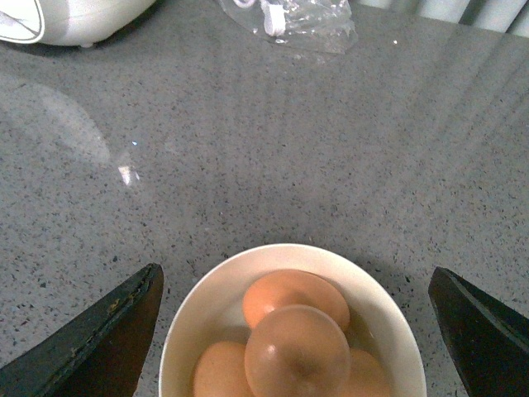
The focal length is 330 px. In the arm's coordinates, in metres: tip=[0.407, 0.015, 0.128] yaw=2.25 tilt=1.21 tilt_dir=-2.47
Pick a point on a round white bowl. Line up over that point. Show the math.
Round white bowl: at (208, 318)
Going straight down, the gripper lands at: (282, 312)
Error right in the picture ≈ -0.033 m
Error up in the picture ≈ 0.013 m
Picture right, in the arm's axes = (cos(yaw), sin(yaw)) = (cos(2.25), sin(2.25)) = (-0.628, 0.778)
Picture up, in the arm's axes = (-sin(yaw), cos(yaw)) = (-0.778, -0.628)
Move = error right × picture right + error up × picture up = -0.033 × (-0.628, 0.778) + 0.013 × (-0.778, -0.628) = (0.011, -0.034) m
Goal = tip + move = (0.407, 0.015) + (0.011, -0.034) = (0.418, -0.019) m
Length of the move = √(0.011² + (-0.034)²) = 0.036 m
Lined up to begin with (within 0.02 m)? 0.036 ≥ 0.02, so no
